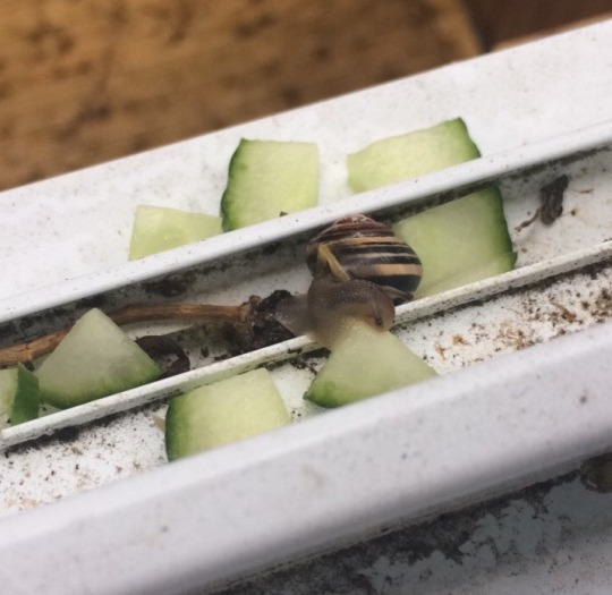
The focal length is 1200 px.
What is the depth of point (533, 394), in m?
0.174
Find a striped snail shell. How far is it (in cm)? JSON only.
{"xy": [365, 256], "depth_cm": 20.8}
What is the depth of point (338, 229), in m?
0.211
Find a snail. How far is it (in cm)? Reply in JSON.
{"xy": [353, 279], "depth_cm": 21.0}
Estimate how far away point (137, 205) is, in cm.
24.4
